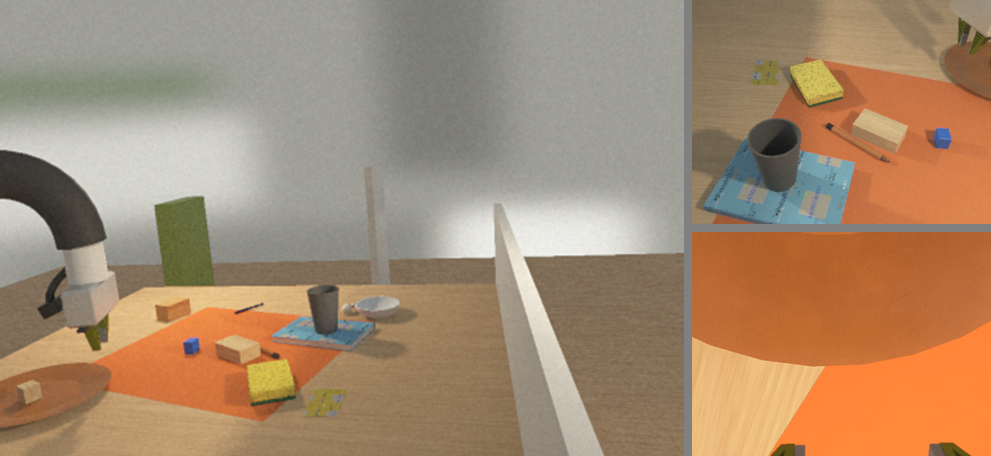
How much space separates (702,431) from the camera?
0.574 feet

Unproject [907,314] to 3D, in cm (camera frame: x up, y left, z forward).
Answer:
(1.2, -2.6, 14.9)

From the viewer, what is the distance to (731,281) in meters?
0.141

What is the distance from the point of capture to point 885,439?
18.4 cm

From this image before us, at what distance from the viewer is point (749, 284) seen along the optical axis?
142 mm

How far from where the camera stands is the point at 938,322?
0.150 metres

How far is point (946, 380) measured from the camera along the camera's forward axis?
17.5 centimetres

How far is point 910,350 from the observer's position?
152 millimetres

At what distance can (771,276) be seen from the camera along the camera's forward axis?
0.143m

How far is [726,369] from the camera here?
165 mm

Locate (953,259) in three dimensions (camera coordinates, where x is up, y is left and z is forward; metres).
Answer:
(0.033, -0.043, 0.145)

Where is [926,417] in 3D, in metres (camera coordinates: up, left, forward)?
(-0.036, -0.042, 0.181)
